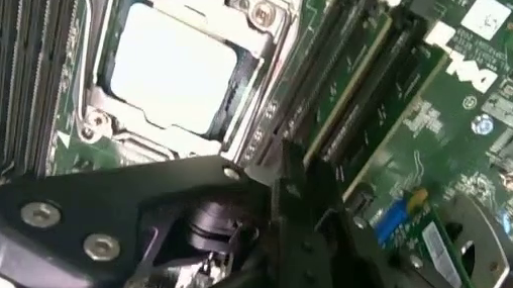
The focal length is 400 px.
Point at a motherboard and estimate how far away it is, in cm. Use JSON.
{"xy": [432, 71], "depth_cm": 12.3}
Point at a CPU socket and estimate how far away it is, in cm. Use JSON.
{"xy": [190, 42], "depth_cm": 14.8}
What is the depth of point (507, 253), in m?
0.123
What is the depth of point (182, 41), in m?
0.148
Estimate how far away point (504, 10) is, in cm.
13.9
